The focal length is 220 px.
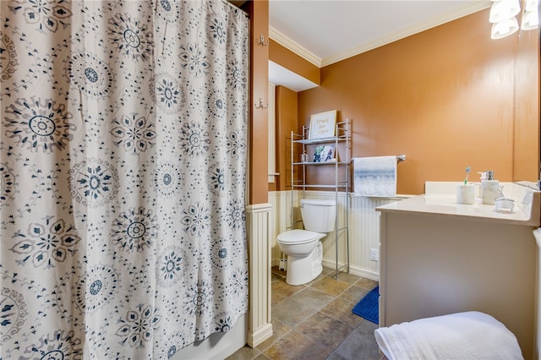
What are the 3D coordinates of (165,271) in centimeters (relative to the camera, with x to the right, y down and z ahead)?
(-50, 44, 108)

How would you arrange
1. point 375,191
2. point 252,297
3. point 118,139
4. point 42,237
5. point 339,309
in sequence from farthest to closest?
point 375,191 → point 339,309 → point 252,297 → point 118,139 → point 42,237

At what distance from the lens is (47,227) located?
81 centimetres

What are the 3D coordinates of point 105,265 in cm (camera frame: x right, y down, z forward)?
(-68, 35, 92)

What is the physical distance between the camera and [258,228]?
58.2 inches

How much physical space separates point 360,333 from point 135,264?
1486 mm

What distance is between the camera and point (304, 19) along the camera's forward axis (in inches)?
79.9

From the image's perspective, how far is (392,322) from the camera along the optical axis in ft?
3.68

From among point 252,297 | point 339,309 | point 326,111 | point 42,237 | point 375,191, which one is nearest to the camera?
point 42,237

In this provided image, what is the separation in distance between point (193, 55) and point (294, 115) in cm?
190

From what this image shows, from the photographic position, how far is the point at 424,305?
3.35 ft

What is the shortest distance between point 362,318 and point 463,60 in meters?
2.26

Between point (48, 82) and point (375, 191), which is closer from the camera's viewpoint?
point (48, 82)

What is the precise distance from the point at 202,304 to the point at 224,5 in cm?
173

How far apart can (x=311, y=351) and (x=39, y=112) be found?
5.87ft

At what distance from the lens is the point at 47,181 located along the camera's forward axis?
816 millimetres

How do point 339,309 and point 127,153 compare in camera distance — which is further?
point 339,309

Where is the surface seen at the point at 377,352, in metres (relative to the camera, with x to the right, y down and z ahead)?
(0.64, 1.04, 1.36)

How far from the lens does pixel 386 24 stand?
2084 mm

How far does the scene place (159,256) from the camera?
41.8 inches

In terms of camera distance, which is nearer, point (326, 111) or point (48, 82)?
point (48, 82)

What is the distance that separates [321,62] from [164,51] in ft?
7.07

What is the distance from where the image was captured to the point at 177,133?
114cm
